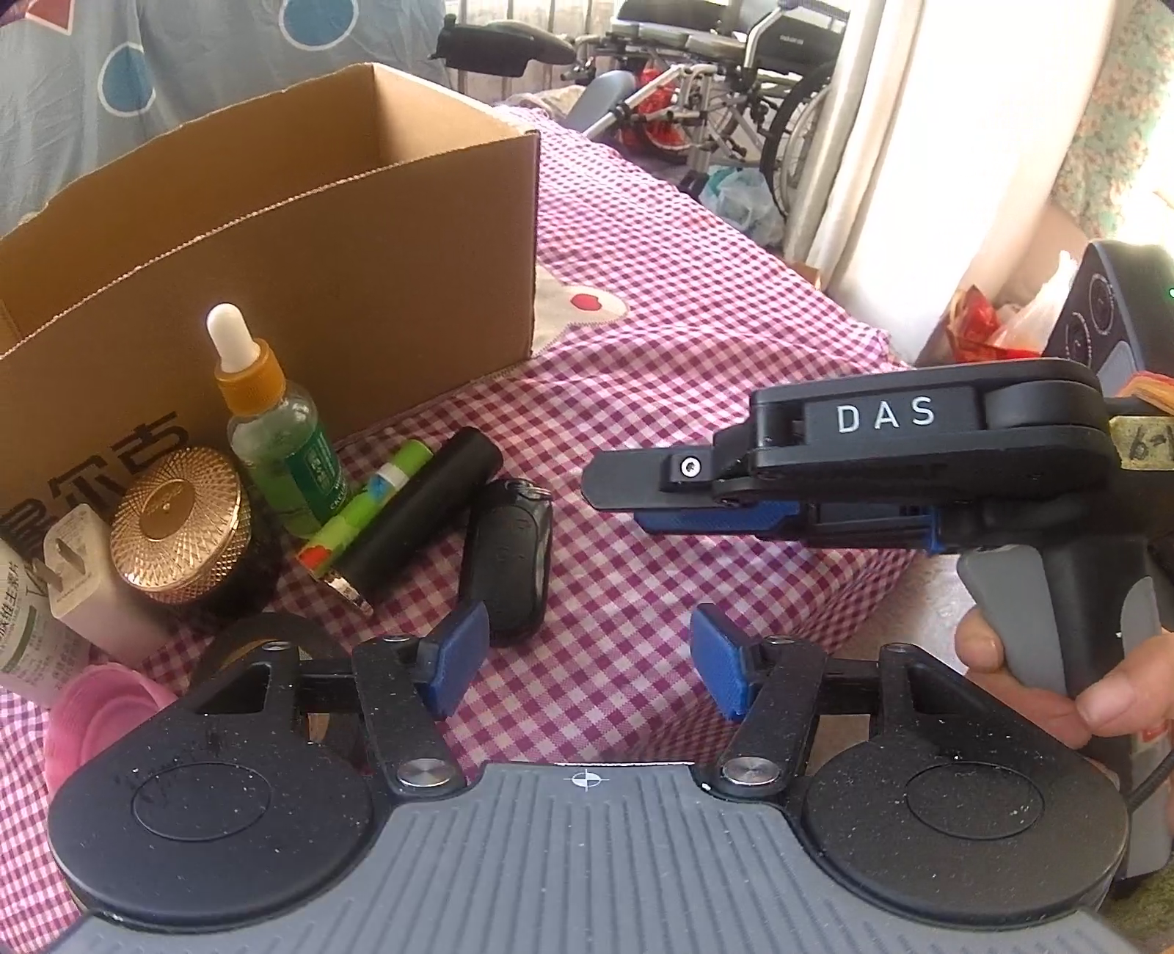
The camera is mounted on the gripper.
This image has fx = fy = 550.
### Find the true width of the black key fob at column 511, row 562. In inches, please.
1.1

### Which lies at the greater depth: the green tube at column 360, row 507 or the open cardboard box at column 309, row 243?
green tube

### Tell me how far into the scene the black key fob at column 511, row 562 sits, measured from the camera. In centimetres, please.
16.9

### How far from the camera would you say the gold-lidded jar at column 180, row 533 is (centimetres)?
13.3

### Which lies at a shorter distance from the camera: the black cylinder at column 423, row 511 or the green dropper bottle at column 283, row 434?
green dropper bottle

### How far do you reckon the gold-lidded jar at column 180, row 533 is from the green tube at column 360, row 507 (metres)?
0.064

